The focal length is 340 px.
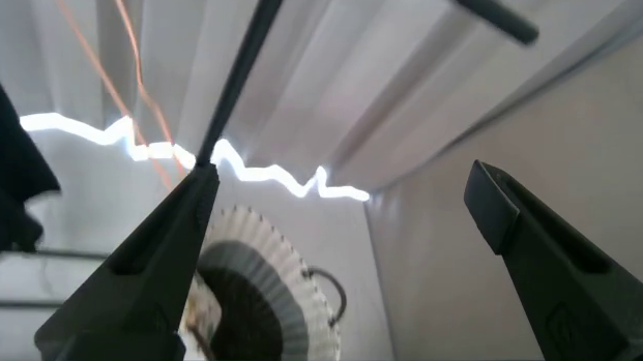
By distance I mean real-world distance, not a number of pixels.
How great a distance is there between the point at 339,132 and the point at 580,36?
70.8cm

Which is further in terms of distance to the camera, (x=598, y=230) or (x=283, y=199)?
(x=283, y=199)

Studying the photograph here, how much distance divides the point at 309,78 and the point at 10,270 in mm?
946

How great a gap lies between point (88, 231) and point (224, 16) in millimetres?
747

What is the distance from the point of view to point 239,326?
104.2 cm

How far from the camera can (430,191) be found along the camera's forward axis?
131.8 centimetres

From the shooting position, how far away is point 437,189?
129.1cm

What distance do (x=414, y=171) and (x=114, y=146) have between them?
1125 mm

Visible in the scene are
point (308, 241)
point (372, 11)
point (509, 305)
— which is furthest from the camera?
point (308, 241)

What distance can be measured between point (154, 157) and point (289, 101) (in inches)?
21.19

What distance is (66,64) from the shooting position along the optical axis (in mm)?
886

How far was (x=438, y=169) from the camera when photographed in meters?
1.302

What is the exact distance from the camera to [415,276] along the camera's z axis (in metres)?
1.301

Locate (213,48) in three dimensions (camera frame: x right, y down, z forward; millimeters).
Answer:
(-276, -341, 857)

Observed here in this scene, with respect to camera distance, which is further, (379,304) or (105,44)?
(379,304)

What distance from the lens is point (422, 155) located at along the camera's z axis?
1305 millimetres

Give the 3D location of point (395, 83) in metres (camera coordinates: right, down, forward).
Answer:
(0.214, -0.284, 0.981)

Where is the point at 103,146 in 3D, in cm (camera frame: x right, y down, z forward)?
(-73.5, -11.5, 111.4)

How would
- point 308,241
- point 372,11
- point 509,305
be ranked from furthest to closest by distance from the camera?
point 308,241, point 509,305, point 372,11

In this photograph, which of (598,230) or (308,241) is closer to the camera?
(598,230)

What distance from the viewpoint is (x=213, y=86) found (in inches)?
37.92

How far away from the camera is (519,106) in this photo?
1.094m

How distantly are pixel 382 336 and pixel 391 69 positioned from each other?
102.0cm
